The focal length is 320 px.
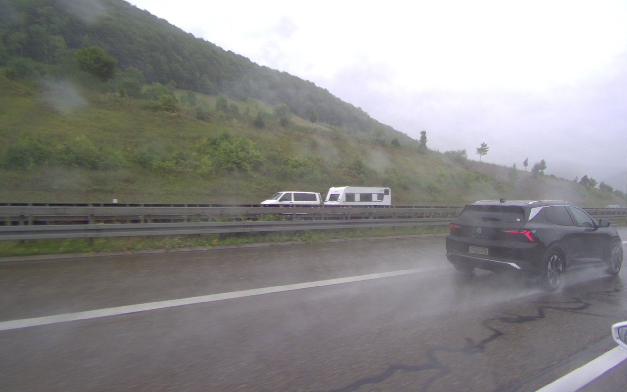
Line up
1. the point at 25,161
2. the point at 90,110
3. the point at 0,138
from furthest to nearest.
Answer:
1. the point at 90,110
2. the point at 0,138
3. the point at 25,161

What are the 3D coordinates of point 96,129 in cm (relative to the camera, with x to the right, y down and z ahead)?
(-2536, -762, 3710)

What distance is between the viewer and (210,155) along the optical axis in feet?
126

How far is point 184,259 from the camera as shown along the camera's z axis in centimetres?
911

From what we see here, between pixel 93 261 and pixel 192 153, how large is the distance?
3225 centimetres

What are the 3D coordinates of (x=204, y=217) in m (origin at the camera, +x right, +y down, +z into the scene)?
(-3.86, 0.65, 11.14)

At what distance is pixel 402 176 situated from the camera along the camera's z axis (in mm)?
50000

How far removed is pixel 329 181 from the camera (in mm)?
42003

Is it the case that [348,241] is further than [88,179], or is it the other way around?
[88,179]

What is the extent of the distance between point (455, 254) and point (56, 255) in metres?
8.65

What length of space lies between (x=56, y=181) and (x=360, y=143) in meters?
50.8

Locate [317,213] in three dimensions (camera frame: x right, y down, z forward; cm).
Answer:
(8, 61, 1375)

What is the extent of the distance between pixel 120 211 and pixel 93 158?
2657 cm

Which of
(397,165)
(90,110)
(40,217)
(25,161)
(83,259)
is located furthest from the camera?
(397,165)

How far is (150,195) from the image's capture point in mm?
28693

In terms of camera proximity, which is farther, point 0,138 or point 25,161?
point 0,138

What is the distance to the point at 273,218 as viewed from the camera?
11.0 metres

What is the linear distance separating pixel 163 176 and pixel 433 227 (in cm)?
3186

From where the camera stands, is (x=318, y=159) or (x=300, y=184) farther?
(x=318, y=159)

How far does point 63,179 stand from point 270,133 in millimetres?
33016

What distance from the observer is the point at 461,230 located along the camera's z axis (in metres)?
4.60

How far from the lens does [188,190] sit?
30.7 meters

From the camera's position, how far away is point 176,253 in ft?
29.5
